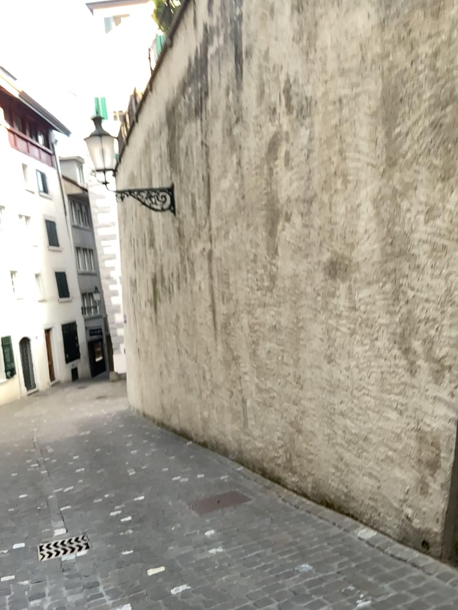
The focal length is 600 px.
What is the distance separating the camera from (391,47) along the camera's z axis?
317 cm

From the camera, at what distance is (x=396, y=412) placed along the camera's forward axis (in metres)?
3.33

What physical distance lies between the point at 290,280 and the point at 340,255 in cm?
86

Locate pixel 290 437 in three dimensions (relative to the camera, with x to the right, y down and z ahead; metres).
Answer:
(0.51, 1.10, 4.93)

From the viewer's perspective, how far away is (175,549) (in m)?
3.98

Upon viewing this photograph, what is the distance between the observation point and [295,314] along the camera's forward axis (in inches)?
181

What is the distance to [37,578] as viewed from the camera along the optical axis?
3856 mm

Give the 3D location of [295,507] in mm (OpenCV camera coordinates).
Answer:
(517, 1569, 4609)

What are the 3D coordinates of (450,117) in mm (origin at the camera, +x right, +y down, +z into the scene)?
(1021, -863, 2758)

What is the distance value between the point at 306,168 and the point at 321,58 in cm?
72

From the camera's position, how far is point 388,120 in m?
3.24

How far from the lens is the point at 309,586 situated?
9.96ft

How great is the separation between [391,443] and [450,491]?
595 mm

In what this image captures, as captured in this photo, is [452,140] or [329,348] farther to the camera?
[329,348]

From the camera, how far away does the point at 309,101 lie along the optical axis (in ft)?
13.7

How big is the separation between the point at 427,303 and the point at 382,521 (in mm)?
1399

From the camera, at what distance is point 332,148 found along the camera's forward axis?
3.88 meters

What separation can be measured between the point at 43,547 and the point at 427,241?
11.5ft

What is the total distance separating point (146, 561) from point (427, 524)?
1.82 meters
